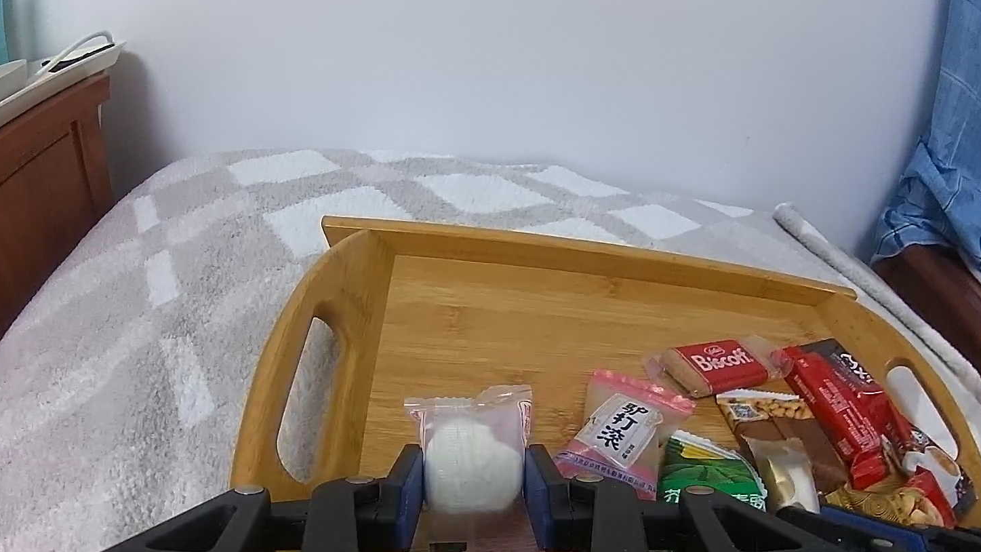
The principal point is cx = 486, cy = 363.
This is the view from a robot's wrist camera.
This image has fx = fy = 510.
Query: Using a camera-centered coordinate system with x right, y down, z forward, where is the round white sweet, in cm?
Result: -0.2, 3.7, 13.3
